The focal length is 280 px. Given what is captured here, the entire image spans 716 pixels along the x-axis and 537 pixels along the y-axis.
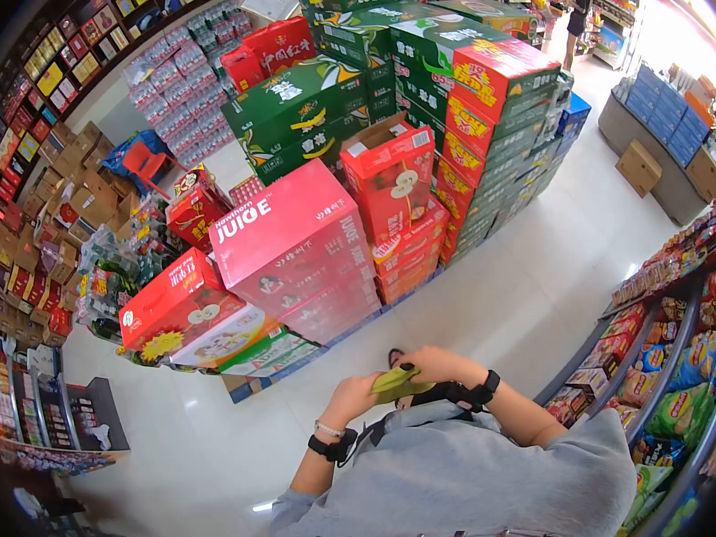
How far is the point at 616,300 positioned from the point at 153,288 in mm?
2110

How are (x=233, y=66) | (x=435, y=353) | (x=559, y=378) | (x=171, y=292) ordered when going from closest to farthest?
1. (x=435, y=353)
2. (x=171, y=292)
3. (x=233, y=66)
4. (x=559, y=378)

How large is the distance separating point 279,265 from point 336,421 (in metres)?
0.378

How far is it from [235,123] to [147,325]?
1.964ft

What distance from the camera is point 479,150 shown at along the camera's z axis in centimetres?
60.5

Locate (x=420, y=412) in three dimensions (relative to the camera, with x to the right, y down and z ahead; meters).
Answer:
(0.120, 0.283, 0.479)

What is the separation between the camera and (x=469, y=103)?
1.743 feet

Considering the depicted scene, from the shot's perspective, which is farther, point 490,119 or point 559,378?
point 559,378

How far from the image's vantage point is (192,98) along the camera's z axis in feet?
6.529

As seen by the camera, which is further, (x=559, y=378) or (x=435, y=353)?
(x=559, y=378)

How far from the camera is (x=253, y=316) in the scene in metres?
0.786

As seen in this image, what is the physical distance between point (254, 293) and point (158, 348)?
387 mm

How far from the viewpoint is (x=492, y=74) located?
41.0cm

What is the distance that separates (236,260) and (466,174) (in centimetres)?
66.7

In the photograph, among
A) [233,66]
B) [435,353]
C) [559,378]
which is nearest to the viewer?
[435,353]

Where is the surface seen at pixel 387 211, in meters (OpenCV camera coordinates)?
(0.084, -0.160, 0.768)

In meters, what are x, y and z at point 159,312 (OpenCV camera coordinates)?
(-0.503, 0.118, 0.559)

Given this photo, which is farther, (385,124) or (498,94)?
(385,124)

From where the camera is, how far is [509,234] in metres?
1.468

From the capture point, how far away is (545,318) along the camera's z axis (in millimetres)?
1346

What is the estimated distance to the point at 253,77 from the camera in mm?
871

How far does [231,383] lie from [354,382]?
1.430m

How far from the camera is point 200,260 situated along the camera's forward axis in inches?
23.37
